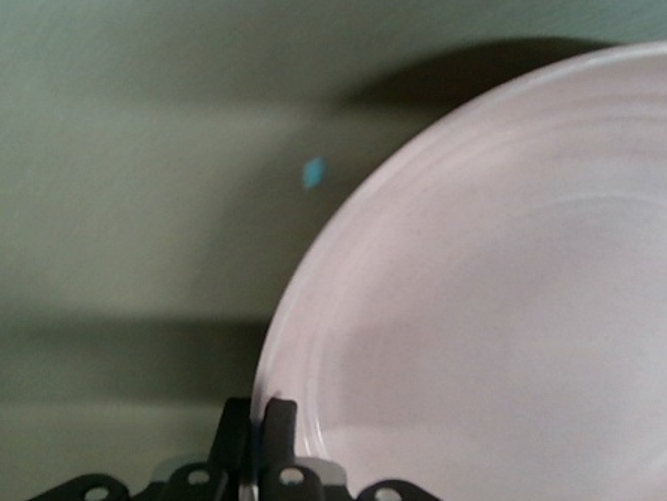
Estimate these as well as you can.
The vector from the pink plate seen at (529,347) to point (291,432) has a length of 8.1 centimeters.
Judging by eye, point (291,432) is 14.4 centimeters from the camera.
Judging by eye, the pink plate seen at (529,347) is 18.2 centimeters from the camera.
